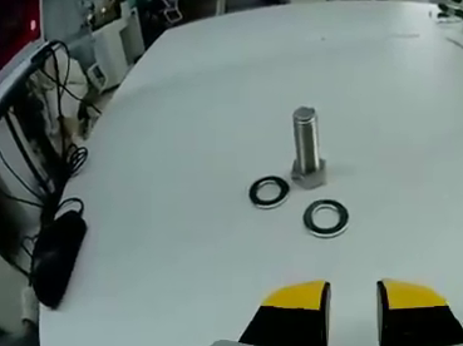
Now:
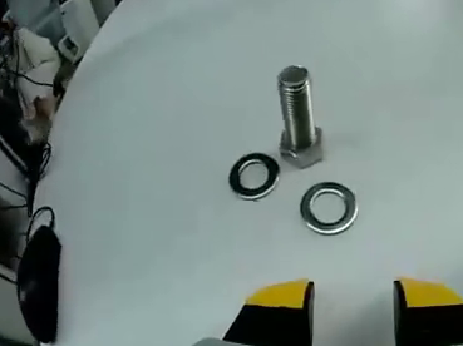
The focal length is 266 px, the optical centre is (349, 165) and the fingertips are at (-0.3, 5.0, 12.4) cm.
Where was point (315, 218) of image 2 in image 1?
[315, 226]
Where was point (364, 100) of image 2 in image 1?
[363, 141]
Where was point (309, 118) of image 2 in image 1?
[314, 148]
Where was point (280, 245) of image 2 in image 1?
[286, 246]
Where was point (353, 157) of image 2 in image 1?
[350, 182]
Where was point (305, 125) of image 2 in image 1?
[311, 153]
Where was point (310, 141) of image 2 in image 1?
[315, 167]
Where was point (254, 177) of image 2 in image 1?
[268, 192]
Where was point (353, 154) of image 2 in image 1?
[350, 180]
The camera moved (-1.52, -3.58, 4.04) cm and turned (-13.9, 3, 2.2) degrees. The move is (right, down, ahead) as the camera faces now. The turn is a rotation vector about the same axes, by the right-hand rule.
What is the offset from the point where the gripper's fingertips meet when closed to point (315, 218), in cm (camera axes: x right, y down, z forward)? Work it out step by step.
In image 1: (315, 226)
Lens distortion: small
Corrected for the turn = (315, 226) rotated by (13.9, -3, -2.2) degrees = (303, 162)
Parallax in y = 162 − 218 = -56 px
Pixels from centre = 162 − 165 = -3 px
Depth = (focal length × move down − pixels from centre × move ahead) / parallax = (266 × (-3.58) − (-3) × 4.04) / (-56) = (-952.28 − (-12.12)) / (-56) = -940.16 / (-56) = 16.8 cm
Right of the camera = (x − centre x) × depth / focal length = (315 − 349) × 16.8 / 266 = -2.1 cm
Down from the camera = (y − centre y) × depth / focal length = (218 − 165) × 16.8 / 266 = 3.3 cm
From the fingertips = (right, down, depth) − fingertips = (-2.1, 3.3, 16.8) − (-0.3, 5.0, 12.4) = (-1.8, -1.7, 4.4) cm
Between the fingers? no
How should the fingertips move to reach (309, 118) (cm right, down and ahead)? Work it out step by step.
In image 1: (314, 148)
Lens distortion: small
Corrected for the turn = (314, 148) rotated by (13.9, -3, -2.2) degrees = (296, 82)
Parallax in y = 82 − 118 = -36 px
Pixels from centre = 82 − 165 = -83 px
Depth = (focal length × move down − pixels from centre × move ahead) / parallax = (266 × (-3.58) − (-83) × 4.04) / (-36) = (-952.28 − (-335.32)) / (-36) = -616.96 / (-36) = 17.1 cm
Right of the camera = (x − centre x) × depth / focal length = (309 − 349) × 17.1 / 266 = -2.6 cm
Down from the camera = (y − centre y) × depth / focal length = (118 − 165) × 17.1 / 266 = -3.0 cm
From the fingertips = (right, down, depth) − fingertips = (-2.6, -3.0, 17.1) − (-0.3, 5.0, 12.4) = (-2.3, -8.0, 4.7) cm
Between the fingers? no
